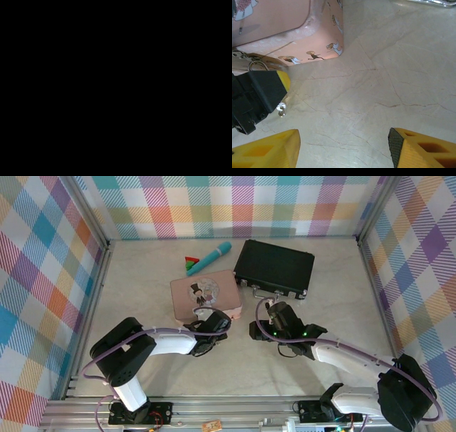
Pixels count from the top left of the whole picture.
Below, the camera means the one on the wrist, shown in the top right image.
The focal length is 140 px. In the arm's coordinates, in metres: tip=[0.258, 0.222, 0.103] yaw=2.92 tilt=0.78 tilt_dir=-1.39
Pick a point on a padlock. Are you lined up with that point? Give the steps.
Padlock: at (256, 64)
Where the gripper would land if lowered straight down: (369, 127)
Offset right in the image ≈ -0.155 m
Offset up in the image ≈ 0.090 m
Image right, in the arm's axes = (cos(yaw), sin(yaw)) = (cos(2.92), sin(2.92)) = (-0.976, 0.220)
Image up, in the arm's axes = (-sin(yaw), cos(yaw)) = (-0.220, -0.976)
Move = offset right · image right + offset up · image up = -0.155 · (-0.976, 0.220) + 0.090 · (-0.220, -0.976) = (0.131, -0.122) m
New position = tip + move = (0.258, 0.222) + (0.131, -0.122) = (0.389, 0.100) m
Length of the move = √(0.131² + (-0.122)²) = 0.179 m
Lined up (within 0.02 m)? 0.179 ≥ 0.02, so no
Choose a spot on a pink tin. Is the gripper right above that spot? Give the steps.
Pink tin: at (319, 38)
Where the gripper would land if lowered straight down: (369, 127)
Offset right in the image ≈ -0.040 m
Offset up in the image ≈ 0.101 m
Image right, in the arm's axes = (cos(yaw), sin(yaw)) = (cos(2.92), sin(2.92)) = (-0.976, 0.220)
Image up, in the arm's axes = (-sin(yaw), cos(yaw)) = (-0.220, -0.976)
Move = offset right · image right + offset up · image up = -0.040 · (-0.976, 0.220) + 0.101 · (-0.220, -0.976) = (0.017, -0.107) m
New position = tip + move = (0.258, 0.222) + (0.017, -0.107) = (0.275, 0.115) m
Length of the move = √(0.017² + (-0.107)²) = 0.108 m
Lined up (within 0.02 m)? 0.108 ≥ 0.02, so no
